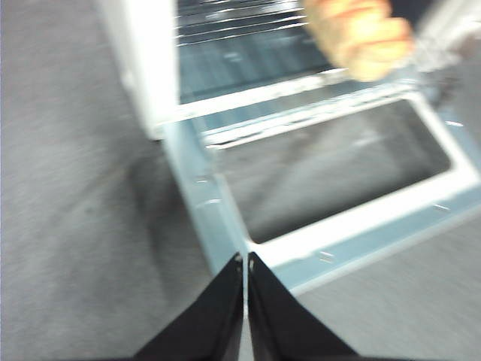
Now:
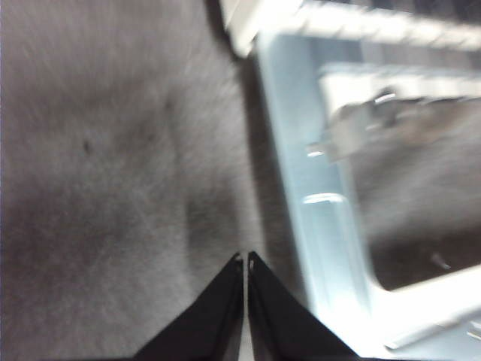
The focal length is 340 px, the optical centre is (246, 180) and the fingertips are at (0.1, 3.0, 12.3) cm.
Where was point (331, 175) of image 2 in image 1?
[213, 190]
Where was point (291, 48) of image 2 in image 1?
[184, 127]
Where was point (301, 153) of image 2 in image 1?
[192, 182]
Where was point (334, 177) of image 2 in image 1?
[215, 191]
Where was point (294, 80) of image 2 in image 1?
[186, 144]
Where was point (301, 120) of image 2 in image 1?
[190, 164]
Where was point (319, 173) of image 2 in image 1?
[205, 190]
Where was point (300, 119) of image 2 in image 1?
[190, 164]
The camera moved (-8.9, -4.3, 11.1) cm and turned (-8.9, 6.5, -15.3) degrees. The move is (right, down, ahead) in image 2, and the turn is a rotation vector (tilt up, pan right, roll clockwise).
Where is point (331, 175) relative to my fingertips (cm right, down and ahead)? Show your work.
In image 1: (213, 190)
Lens distortion: small
Without the rotation = (213, 190) rotated by (8.9, -6.5, 15.3) degrees = (179, 123)
Disparity in x = 179 − 331 = -152 px
Pixels from centre = 179 − 246 = -67 px
Depth = (focal length × move right − pixels from centre × move ahead) / disparity = (340 × (-8.9) − (-67) × 11.1) / (-152) = (-3026 − (-743.7)) / (-152) = -2282.3 / (-152) = 15.0 cm
Right of the camera = (x − centre x) × depth / focal length = (331 − 246) × 15.0 / 340 = 3.8 cm
Down from the camera = (y − centre y) × depth / focal length = (175 − 180) × 15.0 / 340 = -0.2 cm
From the fingertips = (right, down, depth) − fingertips = (3.8, -0.2, 15.0) − (0.1, 3.0, 12.3) = (3.7, -3.2, 2.7) cm
Would closing now pinch that exact spot? no
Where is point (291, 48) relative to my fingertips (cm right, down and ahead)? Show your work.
In image 1: (184, 127)
Lens distortion: small
Without the rotation = (184, 127) rotated by (8.9, -6.5, 15.3) degrees = (165, 48)
Disparity in x = 165 − 291 = -126 px
Pixels from centre = 165 − 246 = -81 px
Depth = (focal length × move right − pixels from centre × move ahead) / disparity = (340 × (-8.9) − (-81) × 11.1) / (-126) = (-3026 − (-899.1)) / (-126) = -2126.9 / (-126) = 16.9 cm
Right of the camera = (x − centre x) × depth / focal length = (291 − 246) × 16.9 / 340 = 2.2 cm
Down from the camera = (y − centre y) × depth / focal length = (48 − 180) × 16.9 / 340 = -6.6 cm
From the fingertips = (right, down, depth) − fingertips = (2.2, -6.6, 16.9) − (0.1, 3.0, 12.3) = (2.1, -9.6, 4.6) cm
Would closing now pinch that exact spot? no
